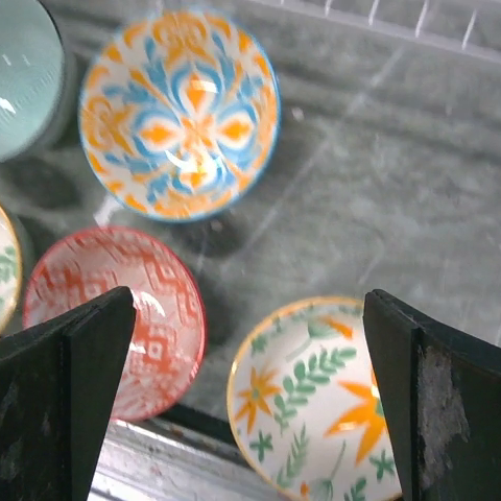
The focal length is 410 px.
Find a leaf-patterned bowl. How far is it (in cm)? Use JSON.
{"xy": [180, 106], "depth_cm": 28.0}
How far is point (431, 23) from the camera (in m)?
0.26
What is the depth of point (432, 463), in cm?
8.9
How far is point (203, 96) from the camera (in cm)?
27.7
